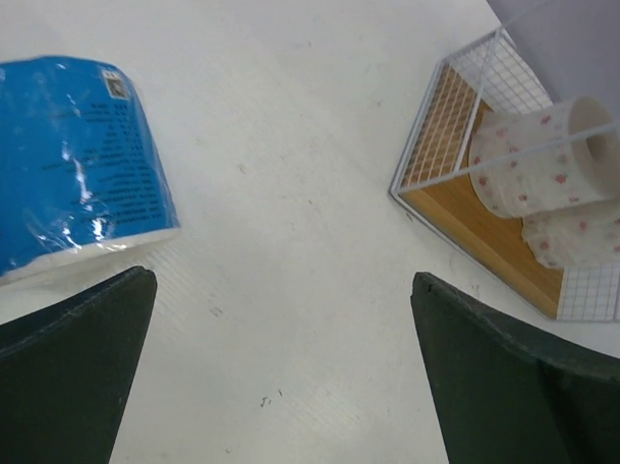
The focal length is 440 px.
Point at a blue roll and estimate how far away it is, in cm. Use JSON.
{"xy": [53, 186], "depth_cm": 20.5}
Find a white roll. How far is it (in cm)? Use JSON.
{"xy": [568, 174], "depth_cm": 42.3}
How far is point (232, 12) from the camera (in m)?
0.39
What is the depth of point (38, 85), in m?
0.21
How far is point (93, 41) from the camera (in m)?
0.33
